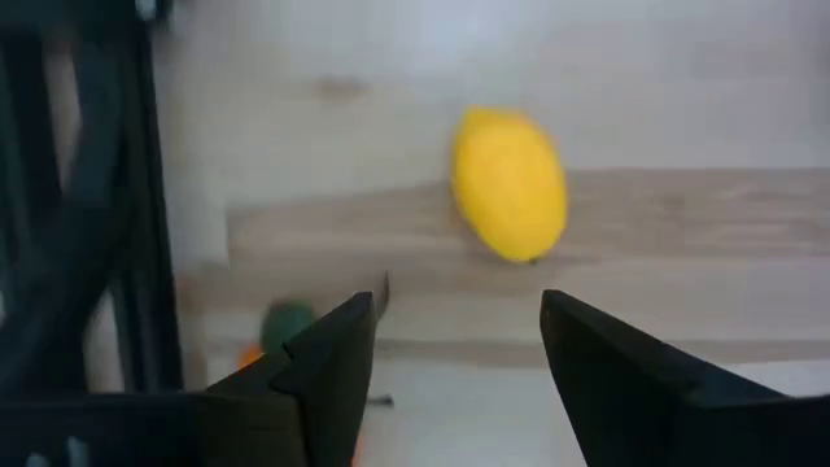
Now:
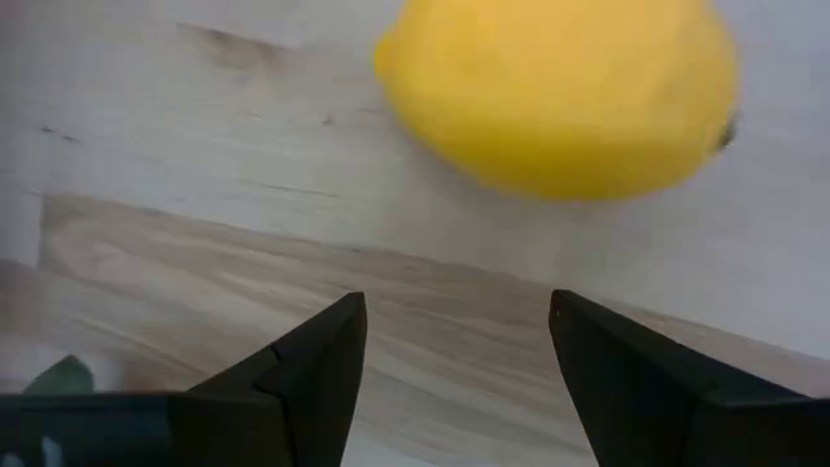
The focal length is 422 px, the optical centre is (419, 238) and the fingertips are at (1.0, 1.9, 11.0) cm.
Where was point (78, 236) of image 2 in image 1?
[253, 227]
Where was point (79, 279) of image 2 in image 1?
[257, 257]
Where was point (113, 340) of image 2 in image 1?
[286, 290]
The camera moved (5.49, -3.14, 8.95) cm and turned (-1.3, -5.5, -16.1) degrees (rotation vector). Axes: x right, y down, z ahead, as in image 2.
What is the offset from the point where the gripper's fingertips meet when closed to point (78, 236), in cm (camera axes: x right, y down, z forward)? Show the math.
In image 1: (253, 227)
Lens distortion: small
Corrected for the turn = (253, 227) rotated by (1.3, 5.5, 16.1) degrees = (308, 179)
Shift in x = 308 − 78 = 230 px
Pixels from centre = 308 − 419 = -111 px
Depth = (focal length × move right − pixels from centre × move ahead) / shift = (422 × 5.49 − (-111) × 8.95) / 230 = (2316.78 − (-993.45)) / 230 = 3310.23 / 230 = 14.4 cm
Right of the camera ≈ -11.8 cm
Down from the camera ≈ 0.0 cm
Offset = (right, down, depth) − fingertips = (-11.8, 0.0, 14.4) − (1.0, 1.9, 11.0) = (-12.8, -1.9, 3.4) cm
Between the fingers? no
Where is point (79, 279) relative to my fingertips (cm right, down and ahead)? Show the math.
In image 1: (257, 257)
Lens distortion: small
Corrected for the turn = (257, 257) rotated by (1.3, 5.5, 16.1) degrees = (304, 208)
Shift in x = 304 − 79 = 225 px
Pixels from centre = 304 − 419 = -115 px
Depth = (focal length × move right − pixels from centre × move ahead) / shift = (422 × 5.49 − (-115) × 8.95) / 225 = (2316.78 − (-1029.25)) / 225 = 3346.03 / 225 = 14.9 cm
Right of the camera ≈ -12.2 cm
Down from the camera ≈ 1.5 cm
Offset = (right, down, depth) − fingertips = (-12.2, 1.5, 14.9) − (1.0, 1.9, 11.0) = (-13.2, -0.4, 3.9) cm
Between the fingers? no
